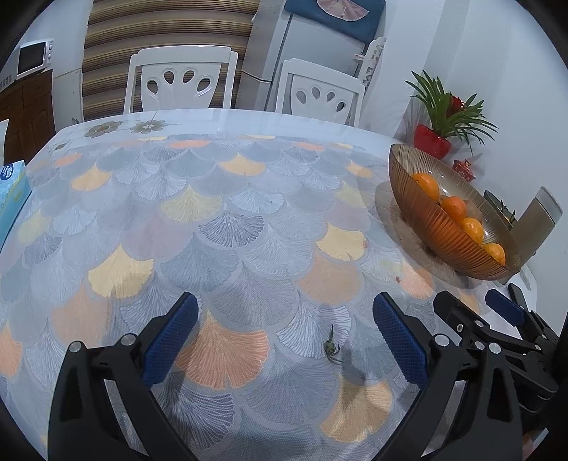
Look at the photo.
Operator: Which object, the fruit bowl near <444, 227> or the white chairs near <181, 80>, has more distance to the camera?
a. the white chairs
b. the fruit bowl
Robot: a
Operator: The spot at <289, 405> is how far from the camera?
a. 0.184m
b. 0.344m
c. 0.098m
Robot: c
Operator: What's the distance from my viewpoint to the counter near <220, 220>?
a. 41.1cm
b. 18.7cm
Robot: b
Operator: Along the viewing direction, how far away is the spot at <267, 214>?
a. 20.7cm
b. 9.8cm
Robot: a
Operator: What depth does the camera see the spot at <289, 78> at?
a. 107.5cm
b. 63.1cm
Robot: b
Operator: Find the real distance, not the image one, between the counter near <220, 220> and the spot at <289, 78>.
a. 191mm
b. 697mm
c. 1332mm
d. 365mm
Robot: b
